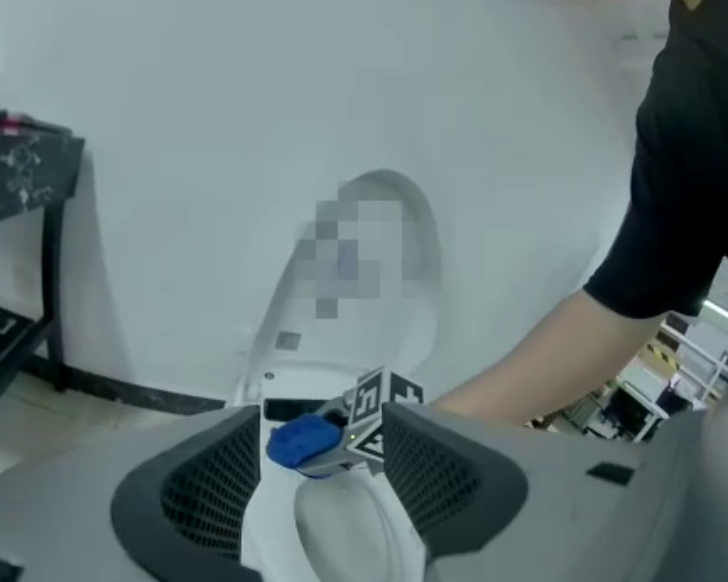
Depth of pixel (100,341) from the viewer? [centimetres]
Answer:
54.9 cm
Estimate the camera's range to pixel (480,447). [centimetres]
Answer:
7.2 cm
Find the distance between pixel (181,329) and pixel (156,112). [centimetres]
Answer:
58.9 cm
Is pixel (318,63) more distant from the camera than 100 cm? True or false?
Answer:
false
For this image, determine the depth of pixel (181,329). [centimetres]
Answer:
63.2 cm
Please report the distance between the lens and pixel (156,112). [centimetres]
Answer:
37.2 cm
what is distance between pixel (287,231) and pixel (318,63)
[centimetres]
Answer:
40.9 cm
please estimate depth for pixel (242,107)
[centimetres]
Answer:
43.6 cm
